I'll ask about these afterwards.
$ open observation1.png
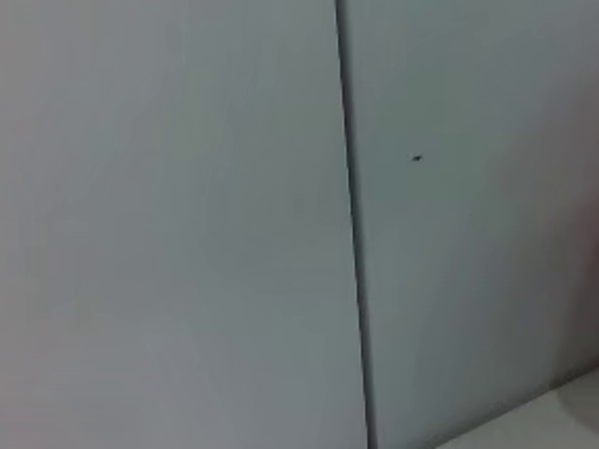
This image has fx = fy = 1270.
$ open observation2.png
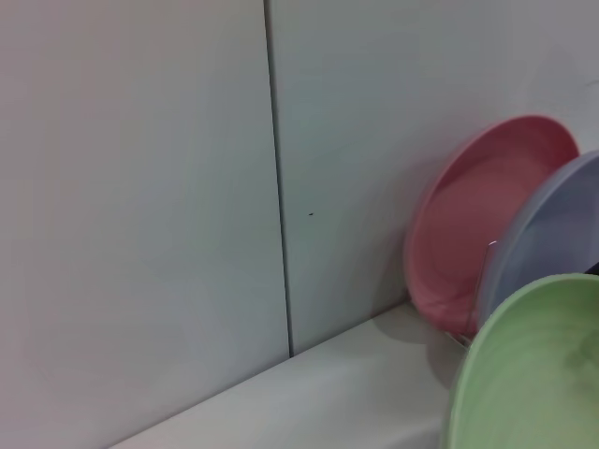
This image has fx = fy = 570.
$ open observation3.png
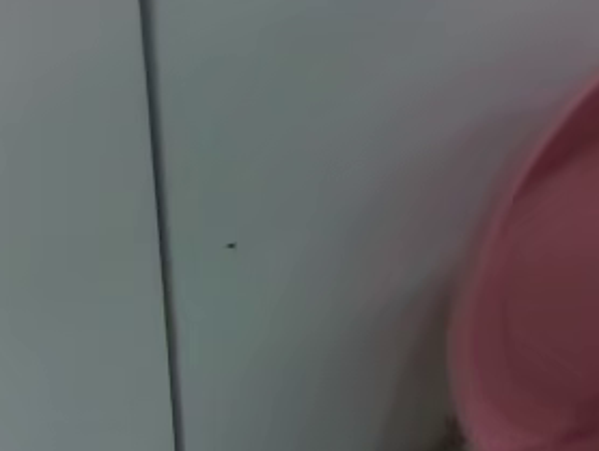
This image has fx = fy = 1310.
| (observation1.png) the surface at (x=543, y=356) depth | 52.5 centimetres |
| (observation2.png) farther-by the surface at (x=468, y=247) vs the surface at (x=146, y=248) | 12.7 centimetres |
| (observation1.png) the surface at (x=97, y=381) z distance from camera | 41.5 centimetres |
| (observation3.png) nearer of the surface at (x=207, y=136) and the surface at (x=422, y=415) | The surface at (x=207, y=136) |
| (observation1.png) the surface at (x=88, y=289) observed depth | 39.7 centimetres |
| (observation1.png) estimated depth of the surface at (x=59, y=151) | 37.0 centimetres |
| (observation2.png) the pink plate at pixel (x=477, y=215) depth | 49.6 centimetres |
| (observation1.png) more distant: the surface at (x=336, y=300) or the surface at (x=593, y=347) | The surface at (x=593, y=347) |
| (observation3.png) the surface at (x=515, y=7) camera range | 48.0 centimetres |
